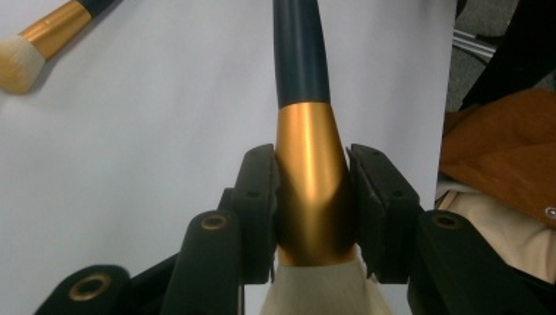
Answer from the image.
Question: Distance of the makeup brush at (305,85) from the lens? A rough figure will do.
Answer: About 80 mm

Question: Between the surface at (185,178) and the surface at (193,257), which is further from where the shot was taken?
Answer: The surface at (185,178)

Question: Estimate the distance from the camera to the surface at (32,113). A rough figure will do.
Answer: About 211 mm

Question: Determine the distance from the makeup brush at (305,85) to the surface at (193,257). A rough figure will do.
Answer: About 48 mm

Question: depth of the surface at (272,129)
A rough figure will do.
Answer: About 229 mm

